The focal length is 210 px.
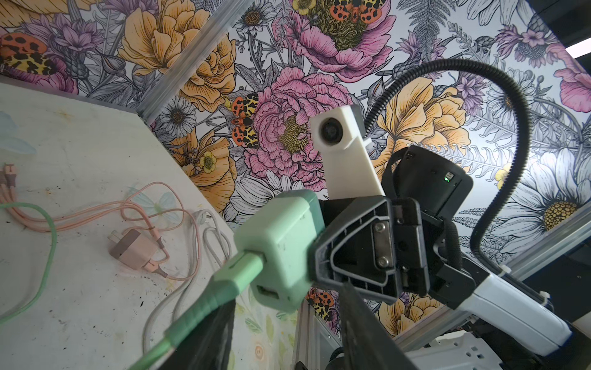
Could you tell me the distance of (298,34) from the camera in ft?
1.942

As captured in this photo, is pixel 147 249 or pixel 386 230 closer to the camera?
pixel 386 230

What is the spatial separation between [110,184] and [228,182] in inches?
12.42

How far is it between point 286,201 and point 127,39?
24.18 inches

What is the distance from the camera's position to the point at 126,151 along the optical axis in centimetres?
46.8

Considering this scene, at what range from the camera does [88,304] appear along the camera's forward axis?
0.807ft

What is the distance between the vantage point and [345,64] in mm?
586

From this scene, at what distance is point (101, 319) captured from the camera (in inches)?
9.70

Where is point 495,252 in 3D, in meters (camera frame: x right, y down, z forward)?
(0.592, 0.198, 0.593)

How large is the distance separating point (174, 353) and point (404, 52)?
28.39 inches

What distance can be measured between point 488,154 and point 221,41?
32.37 inches

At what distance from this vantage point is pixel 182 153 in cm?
68.0

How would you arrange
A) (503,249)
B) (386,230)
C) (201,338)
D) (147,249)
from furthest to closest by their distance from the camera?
(503,249) → (147,249) → (386,230) → (201,338)

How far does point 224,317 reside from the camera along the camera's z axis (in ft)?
0.255

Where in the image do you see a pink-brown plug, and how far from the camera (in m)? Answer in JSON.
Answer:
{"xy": [131, 252], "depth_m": 0.294}

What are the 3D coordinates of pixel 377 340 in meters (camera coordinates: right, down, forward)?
(0.027, 0.046, 0.063)

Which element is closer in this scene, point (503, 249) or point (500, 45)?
point (500, 45)

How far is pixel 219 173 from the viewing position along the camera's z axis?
0.667 meters
